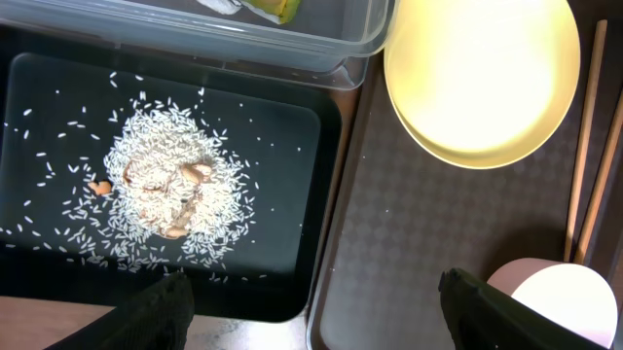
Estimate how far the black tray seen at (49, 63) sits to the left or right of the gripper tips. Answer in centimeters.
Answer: left 20.7
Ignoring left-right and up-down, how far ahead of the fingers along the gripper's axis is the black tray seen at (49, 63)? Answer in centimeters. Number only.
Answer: 18.8
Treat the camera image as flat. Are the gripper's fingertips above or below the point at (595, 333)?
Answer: above
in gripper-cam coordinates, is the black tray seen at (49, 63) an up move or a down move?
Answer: up
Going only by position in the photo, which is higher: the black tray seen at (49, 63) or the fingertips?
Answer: the black tray seen at (49, 63)
